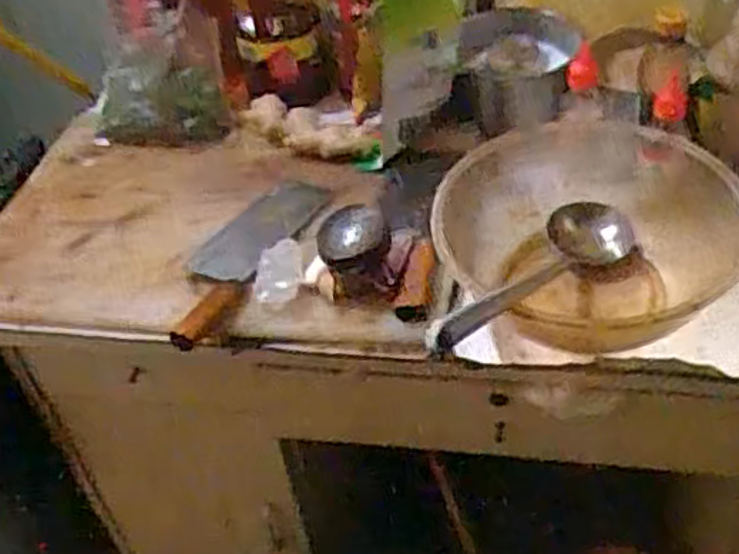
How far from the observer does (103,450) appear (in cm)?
118.5

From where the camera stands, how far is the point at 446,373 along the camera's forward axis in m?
0.872

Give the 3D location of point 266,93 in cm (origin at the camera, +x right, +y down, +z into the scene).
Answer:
(-13.1, -23.6, 113.4)

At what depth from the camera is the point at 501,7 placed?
1.143 meters

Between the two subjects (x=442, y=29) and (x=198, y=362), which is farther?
(x=442, y=29)

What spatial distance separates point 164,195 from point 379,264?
1.148 feet

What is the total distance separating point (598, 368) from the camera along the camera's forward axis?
825mm

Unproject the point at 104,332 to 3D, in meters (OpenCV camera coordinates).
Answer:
(-0.272, 0.057, 0.925)

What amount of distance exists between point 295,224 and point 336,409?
0.686 ft

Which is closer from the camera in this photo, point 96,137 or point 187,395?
point 187,395

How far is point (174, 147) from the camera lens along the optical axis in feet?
3.724

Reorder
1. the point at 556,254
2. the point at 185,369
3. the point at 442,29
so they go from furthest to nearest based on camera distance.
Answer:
the point at 442,29
the point at 185,369
the point at 556,254

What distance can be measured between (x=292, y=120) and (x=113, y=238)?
26.3cm

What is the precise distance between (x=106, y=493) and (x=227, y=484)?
0.213 m

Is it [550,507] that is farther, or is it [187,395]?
[550,507]

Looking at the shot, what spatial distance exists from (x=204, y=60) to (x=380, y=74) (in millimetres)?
226

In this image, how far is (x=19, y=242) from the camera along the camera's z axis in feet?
3.300

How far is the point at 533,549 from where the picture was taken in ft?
3.931

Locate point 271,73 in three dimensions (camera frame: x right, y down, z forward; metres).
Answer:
(-0.127, -0.264, 1.144)

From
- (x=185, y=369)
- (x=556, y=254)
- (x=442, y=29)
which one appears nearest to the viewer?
(x=556, y=254)

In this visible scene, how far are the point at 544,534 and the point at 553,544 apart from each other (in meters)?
0.018

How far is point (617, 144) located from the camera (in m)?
0.952

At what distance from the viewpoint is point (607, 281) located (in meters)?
0.889
